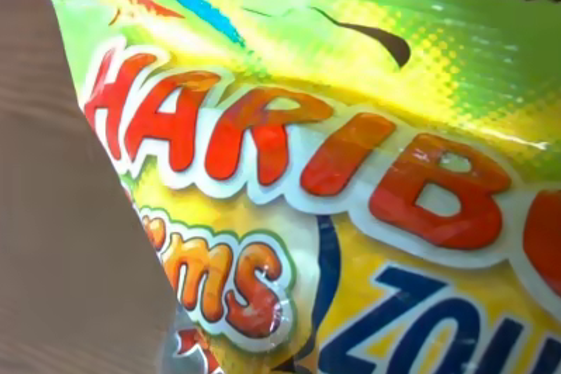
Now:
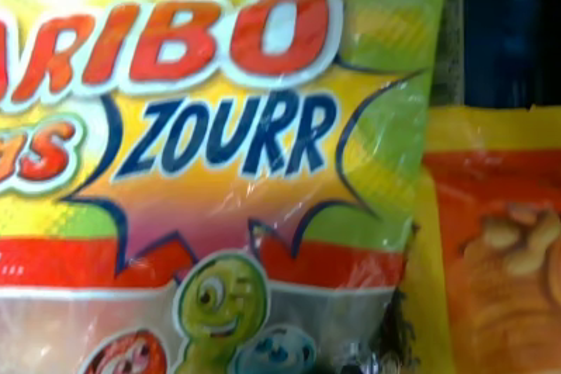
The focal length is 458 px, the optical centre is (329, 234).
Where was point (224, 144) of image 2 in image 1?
moved
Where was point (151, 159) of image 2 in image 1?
moved
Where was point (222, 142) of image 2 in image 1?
moved
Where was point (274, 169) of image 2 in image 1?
out of view
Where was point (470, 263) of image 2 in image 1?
out of view
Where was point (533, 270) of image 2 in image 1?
out of view
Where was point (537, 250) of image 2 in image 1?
out of view
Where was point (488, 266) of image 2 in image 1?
out of view
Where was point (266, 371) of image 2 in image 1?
out of view
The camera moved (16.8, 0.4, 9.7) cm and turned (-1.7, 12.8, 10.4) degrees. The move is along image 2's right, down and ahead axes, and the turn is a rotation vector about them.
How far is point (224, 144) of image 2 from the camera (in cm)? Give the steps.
Match in image 1: it moved, so can't triangulate
Depth by eye ≈ 8.1 cm
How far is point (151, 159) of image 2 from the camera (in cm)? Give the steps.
Match in image 1: it moved, so can't triangulate
Depth by eye ≈ 8.1 cm
